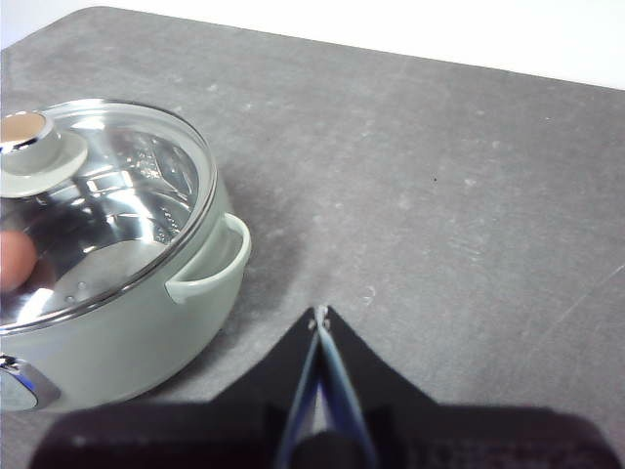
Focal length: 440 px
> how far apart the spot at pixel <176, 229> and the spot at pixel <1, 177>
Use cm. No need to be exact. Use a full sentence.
Measured point to point, the spot at pixel <176, 229> and the spot at pixel <1, 177> are 17 cm apart.
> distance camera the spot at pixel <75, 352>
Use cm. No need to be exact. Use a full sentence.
The range from the camera to the spot at pixel <75, 352> is 28 cm.
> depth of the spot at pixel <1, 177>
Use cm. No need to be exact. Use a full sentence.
Measured from the camera, the spot at pixel <1, 177> is 28 cm away.
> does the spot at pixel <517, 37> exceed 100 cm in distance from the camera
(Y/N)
N.
